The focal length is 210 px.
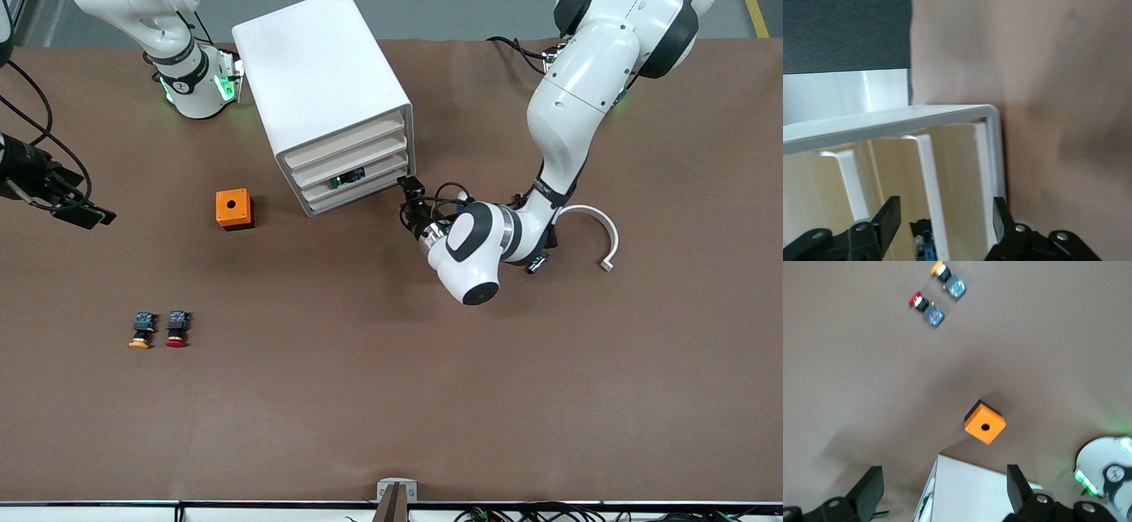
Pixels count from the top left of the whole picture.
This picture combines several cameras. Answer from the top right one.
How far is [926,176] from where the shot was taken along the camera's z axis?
0.676 ft

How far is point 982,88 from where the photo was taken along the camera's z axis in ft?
0.887

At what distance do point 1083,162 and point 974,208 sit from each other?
15.4 centimetres

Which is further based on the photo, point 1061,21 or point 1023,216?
point 1023,216

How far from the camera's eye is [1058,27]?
155mm

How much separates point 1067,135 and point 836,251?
16.6cm

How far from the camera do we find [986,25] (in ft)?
0.786

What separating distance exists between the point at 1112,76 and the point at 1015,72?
0.092m

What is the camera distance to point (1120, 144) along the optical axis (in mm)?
128

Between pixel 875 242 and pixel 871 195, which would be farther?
pixel 871 195

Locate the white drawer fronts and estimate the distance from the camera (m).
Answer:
(930, 179), 0.207 m

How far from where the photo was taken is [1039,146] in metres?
0.193

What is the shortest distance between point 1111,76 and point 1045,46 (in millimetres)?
59

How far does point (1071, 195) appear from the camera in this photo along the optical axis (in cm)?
16.8

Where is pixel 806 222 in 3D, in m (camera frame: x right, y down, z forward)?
(-0.187, 0.110, 0.256)

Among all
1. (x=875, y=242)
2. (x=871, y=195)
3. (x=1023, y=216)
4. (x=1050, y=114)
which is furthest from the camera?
(x=1023, y=216)

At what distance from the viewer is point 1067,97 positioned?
158mm

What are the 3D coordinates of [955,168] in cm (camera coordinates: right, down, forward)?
(-0.4, 4.2, 24.8)
